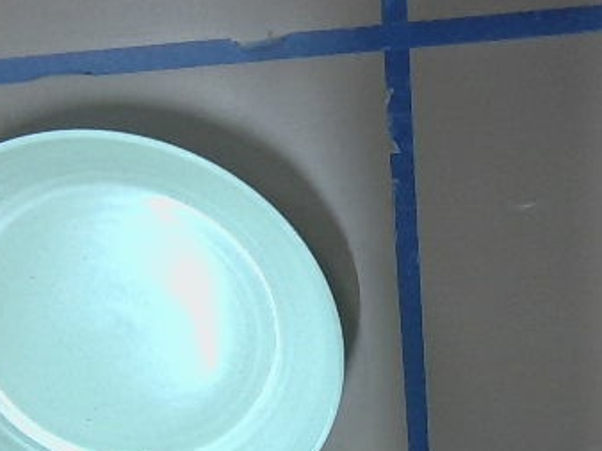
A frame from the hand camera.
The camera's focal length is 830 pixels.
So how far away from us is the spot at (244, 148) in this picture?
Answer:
about 34 centimetres
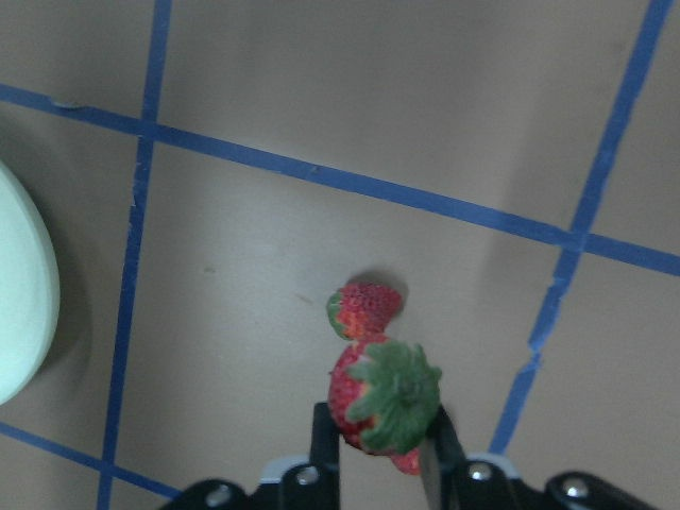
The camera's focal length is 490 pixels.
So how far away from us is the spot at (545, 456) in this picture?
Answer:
about 27 centimetres
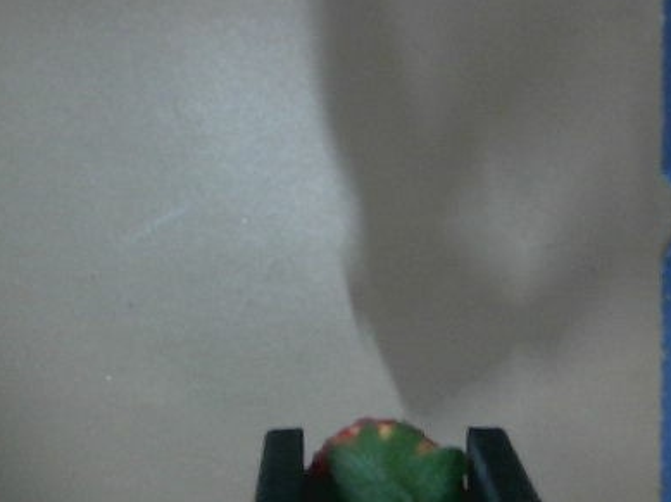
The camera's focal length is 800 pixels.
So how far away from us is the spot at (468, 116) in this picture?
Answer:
about 15 centimetres
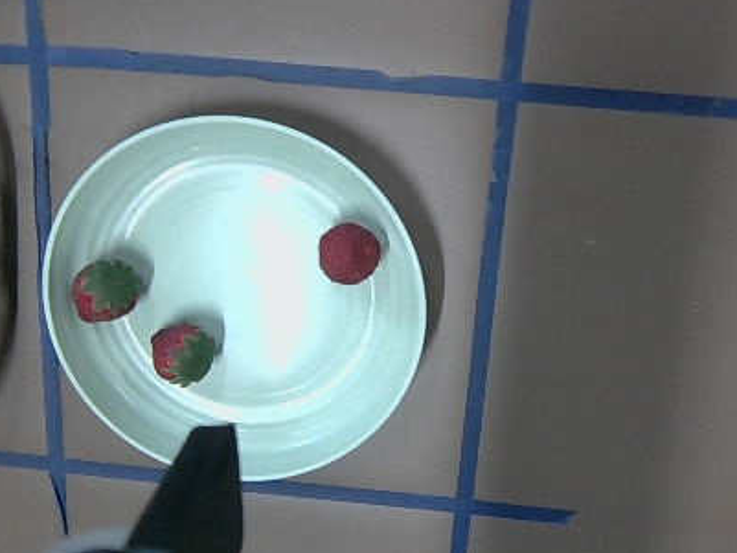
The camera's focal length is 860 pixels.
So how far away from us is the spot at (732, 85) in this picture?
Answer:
about 40 centimetres
